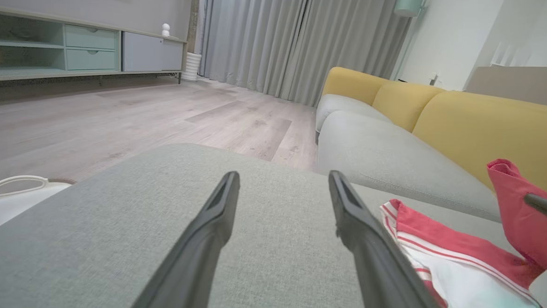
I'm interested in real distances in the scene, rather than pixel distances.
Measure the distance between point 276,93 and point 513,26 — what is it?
2793 mm

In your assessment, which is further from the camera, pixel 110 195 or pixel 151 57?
pixel 151 57

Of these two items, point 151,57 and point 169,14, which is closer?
point 151,57

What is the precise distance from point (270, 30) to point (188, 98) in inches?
75.20

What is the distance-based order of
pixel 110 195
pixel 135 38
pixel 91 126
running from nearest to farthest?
pixel 110 195 → pixel 91 126 → pixel 135 38

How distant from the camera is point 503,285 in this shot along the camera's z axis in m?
0.221

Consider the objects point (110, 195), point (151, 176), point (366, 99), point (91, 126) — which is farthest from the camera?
point (366, 99)

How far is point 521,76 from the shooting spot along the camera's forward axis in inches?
44.38

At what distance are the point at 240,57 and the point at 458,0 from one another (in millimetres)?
2753

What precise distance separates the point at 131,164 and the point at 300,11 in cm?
361.7

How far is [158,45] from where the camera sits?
2.240m

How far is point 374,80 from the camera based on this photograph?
2.592 metres

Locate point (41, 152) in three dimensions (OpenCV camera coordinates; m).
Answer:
(-0.959, -0.010, 0.935)

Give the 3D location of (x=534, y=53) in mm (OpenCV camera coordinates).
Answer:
(1694, -656, 1340)

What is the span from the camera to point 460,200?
1.964 feet

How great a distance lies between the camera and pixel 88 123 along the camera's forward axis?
1.271 metres

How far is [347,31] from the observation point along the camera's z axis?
10.675 feet

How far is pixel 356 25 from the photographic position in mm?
3205

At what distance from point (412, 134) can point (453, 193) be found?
2.425ft

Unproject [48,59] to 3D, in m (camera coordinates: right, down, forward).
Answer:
(-1.450, -0.609, 1.459)

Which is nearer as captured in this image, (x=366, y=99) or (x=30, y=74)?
(x=30, y=74)

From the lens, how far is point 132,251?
0.210 meters

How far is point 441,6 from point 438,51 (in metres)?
0.630
